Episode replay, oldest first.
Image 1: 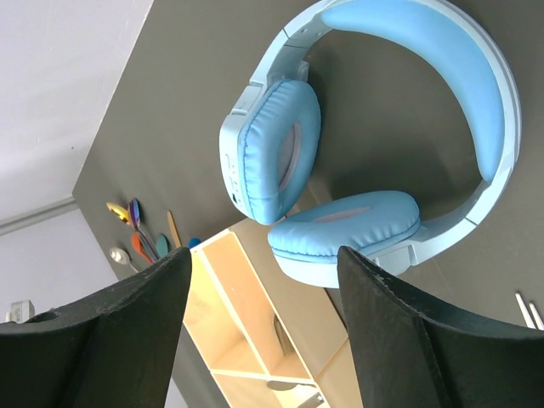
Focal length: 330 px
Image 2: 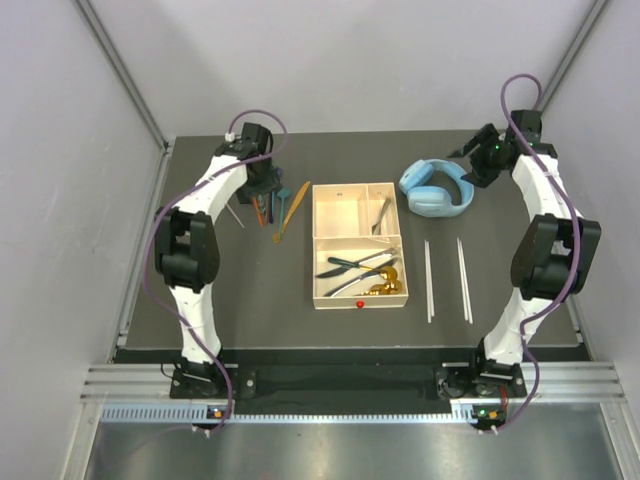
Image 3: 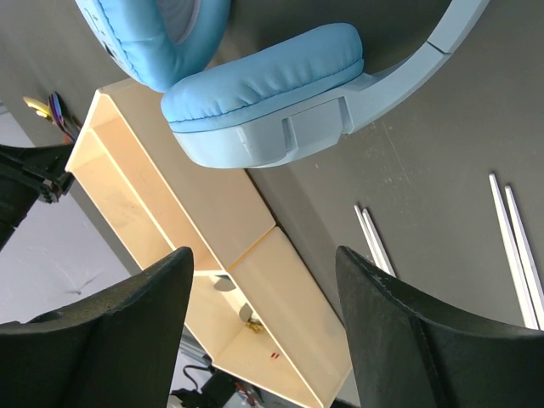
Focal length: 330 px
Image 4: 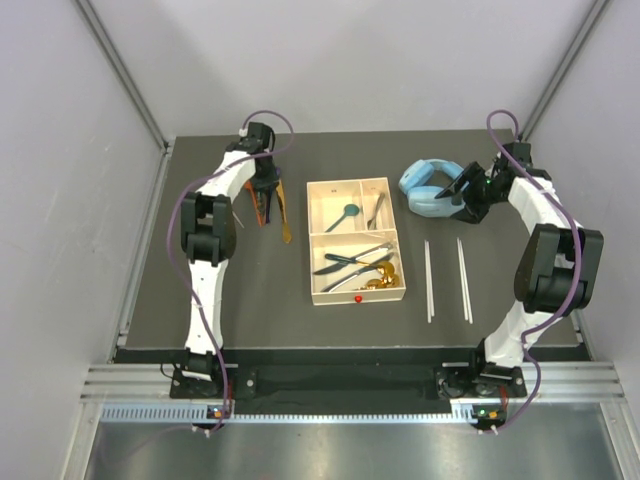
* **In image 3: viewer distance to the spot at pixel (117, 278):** 90 cm
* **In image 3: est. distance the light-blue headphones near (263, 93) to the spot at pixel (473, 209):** 14 cm
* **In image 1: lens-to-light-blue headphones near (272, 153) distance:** 23 cm
